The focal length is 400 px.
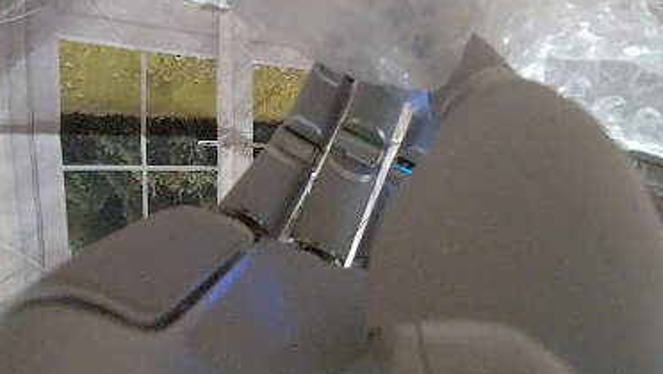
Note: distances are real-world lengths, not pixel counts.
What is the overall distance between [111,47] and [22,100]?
0.096 m

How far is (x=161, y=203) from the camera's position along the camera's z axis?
0.505 metres

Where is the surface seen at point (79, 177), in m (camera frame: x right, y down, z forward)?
(-0.270, -0.011, 0.480)

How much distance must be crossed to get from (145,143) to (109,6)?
13.9 centimetres

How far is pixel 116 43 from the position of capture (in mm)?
474

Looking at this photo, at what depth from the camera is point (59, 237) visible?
48.8 centimetres

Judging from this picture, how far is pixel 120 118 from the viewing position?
0.482 m

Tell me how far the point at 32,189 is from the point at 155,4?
0.225 m

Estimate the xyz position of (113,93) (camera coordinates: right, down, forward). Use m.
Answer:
(-0.237, -0.097, 0.480)

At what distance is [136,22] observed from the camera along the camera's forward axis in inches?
18.79

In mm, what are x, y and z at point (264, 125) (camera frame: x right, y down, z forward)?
(-82, -74, 529)

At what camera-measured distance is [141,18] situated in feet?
1.570

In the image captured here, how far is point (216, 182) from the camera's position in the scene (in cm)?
51.5

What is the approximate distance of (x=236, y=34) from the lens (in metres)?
0.514

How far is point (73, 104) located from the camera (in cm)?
46.9
